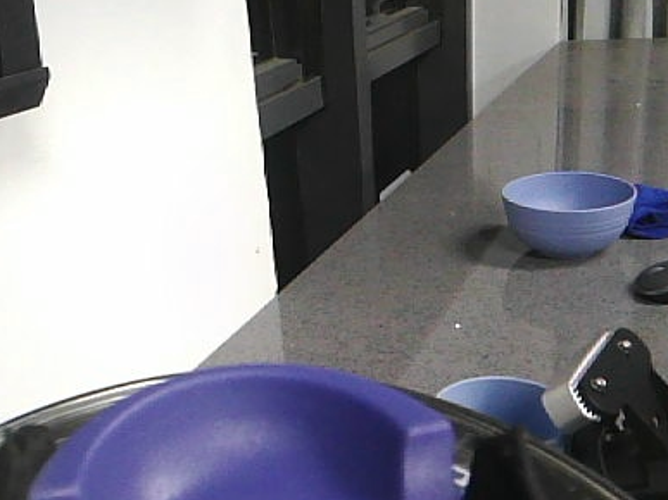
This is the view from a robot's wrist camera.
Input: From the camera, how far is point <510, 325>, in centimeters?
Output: About 83.8cm.
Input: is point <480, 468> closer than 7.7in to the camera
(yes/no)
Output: Yes.
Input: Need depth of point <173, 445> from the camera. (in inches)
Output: About 3.9in.
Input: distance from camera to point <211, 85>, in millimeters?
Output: About 770mm.
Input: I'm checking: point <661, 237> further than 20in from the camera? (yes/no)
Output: Yes.
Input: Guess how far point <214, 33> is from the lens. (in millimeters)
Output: About 765mm.
